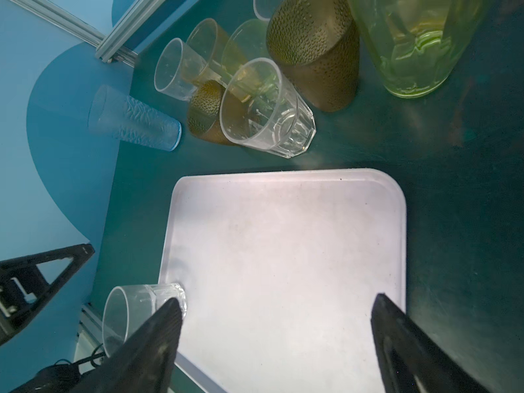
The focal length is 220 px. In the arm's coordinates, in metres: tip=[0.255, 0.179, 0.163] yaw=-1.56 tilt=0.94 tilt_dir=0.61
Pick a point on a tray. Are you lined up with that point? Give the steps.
Tray: at (283, 252)
Where the gripper would land, going straight down: (363, 273)
Offset right in the image ≈ -0.090 m
Offset up in the image ≈ 0.016 m
Image right, in the arm's axes = (cos(yaw), sin(yaw)) = (cos(-1.56), sin(-1.56)) = (0.011, -1.000)
Image up, in the arm's axes = (-sin(yaw), cos(yaw)) = (1.000, 0.011)
Move = offset right * image right + offset up * image up = -0.090 * (0.011, -1.000) + 0.016 * (1.000, 0.011) = (0.015, 0.090) m
Goal = tip + move = (0.255, 0.179) + (0.015, 0.090) = (0.270, 0.269) m
Length of the move = sqrt(0.015^2 + 0.090^2) = 0.091 m
Lined up (within 0.02 m)? 0.091 >= 0.02, so no
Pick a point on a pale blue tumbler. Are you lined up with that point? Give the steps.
Pale blue tumbler: at (121, 117)
Where the gripper would land, going straight down: (363, 273)
Offset right in the image ≈ -0.337 m
Offset up in the image ≈ 0.220 m
Image right, in the arm's axes = (cos(yaw), sin(yaw)) = (cos(-1.56), sin(-1.56)) = (0.011, -1.000)
Image up, in the arm's axes = (-sin(yaw), cos(yaw)) = (1.000, 0.011)
Move = offset right * image right + offset up * image up = -0.337 * (0.011, -1.000) + 0.220 * (1.000, 0.011) = (0.216, 0.339) m
Goal = tip + move = (0.255, 0.179) + (0.216, 0.339) = (0.471, 0.518) m
Length of the move = sqrt(0.216^2 + 0.339^2) = 0.402 m
Lined up (within 0.02 m)? 0.402 >= 0.02, so no
